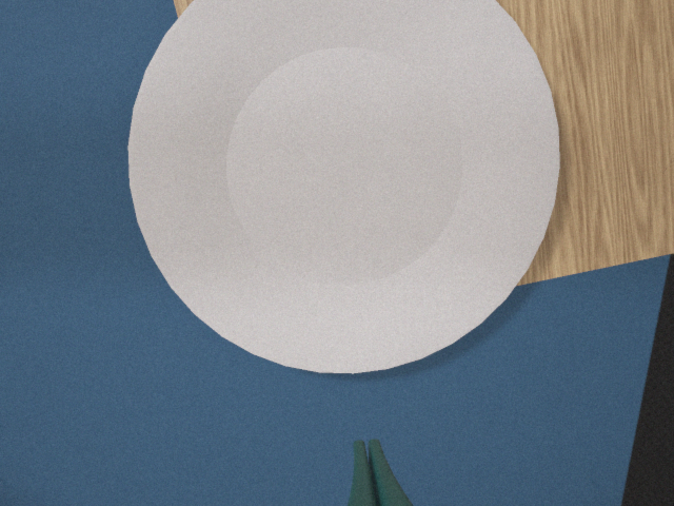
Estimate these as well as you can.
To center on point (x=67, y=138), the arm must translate left.
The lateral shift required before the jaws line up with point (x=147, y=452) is twelve centimetres left.
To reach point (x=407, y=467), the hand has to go right.
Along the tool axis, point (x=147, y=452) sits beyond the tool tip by twenty-four centimetres.
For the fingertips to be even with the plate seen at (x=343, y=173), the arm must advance twenty-three centimetres.
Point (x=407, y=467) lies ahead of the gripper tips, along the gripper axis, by twenty-four centimetres.
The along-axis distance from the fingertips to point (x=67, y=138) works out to twenty-four centimetres.
